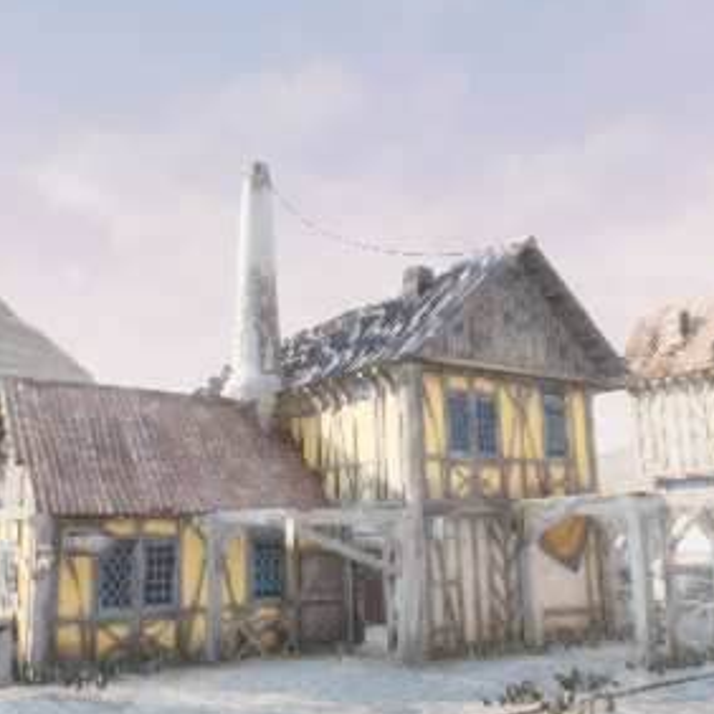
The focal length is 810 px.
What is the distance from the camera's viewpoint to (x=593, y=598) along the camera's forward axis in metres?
18.8

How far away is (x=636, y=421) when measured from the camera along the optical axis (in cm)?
2631

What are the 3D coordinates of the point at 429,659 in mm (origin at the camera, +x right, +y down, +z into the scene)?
(1385, 5911, 15609)

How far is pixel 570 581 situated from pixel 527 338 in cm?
563

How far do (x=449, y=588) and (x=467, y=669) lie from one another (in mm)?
1951

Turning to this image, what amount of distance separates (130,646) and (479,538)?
7.34 meters

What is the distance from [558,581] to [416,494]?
4.50 metres

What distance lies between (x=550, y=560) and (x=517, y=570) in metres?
1.10

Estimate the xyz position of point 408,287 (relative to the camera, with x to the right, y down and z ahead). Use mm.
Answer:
(1239, -1645, 19784)

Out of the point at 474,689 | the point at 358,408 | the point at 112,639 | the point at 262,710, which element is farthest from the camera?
the point at 358,408

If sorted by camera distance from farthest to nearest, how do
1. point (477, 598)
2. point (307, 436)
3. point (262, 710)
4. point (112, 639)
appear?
point (307, 436) > point (477, 598) > point (112, 639) > point (262, 710)

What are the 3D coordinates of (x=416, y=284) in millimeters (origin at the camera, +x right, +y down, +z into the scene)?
(1407, -1686, 19554)

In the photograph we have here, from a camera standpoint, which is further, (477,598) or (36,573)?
(477,598)

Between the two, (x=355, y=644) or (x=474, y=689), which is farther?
(x=355, y=644)

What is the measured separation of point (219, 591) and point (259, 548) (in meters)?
1.43

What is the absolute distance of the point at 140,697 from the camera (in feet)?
41.2

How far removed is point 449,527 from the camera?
54.4 feet

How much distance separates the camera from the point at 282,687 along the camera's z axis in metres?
13.2

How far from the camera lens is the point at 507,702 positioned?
38.4ft

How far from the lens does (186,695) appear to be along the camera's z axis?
1266cm

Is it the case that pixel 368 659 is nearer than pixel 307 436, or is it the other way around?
pixel 368 659

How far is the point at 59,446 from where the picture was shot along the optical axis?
15.9m

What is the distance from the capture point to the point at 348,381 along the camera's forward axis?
1829cm
